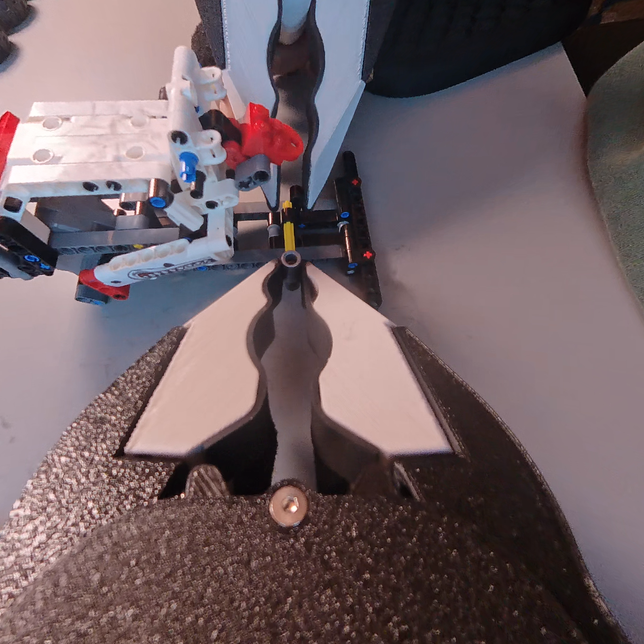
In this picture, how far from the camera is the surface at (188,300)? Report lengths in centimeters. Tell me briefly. In this image, the depth of the surface at (188,300) is roughly 18.0 cm.
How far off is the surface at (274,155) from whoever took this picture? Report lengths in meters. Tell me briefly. The surface at (274,155) lies at roughly 0.123 m from the camera.
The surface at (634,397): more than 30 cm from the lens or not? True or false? false
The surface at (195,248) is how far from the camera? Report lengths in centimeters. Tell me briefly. The z-distance from the camera to the surface at (195,248) is 12.8 cm.
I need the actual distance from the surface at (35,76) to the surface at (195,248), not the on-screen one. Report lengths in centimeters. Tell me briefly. Measured in 3D, the distance from the surface at (35,76) to the surface at (195,248) is 29.3 cm.
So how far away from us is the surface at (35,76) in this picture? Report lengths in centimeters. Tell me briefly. Measured from the camera, the surface at (35,76) is 24.9 cm away.
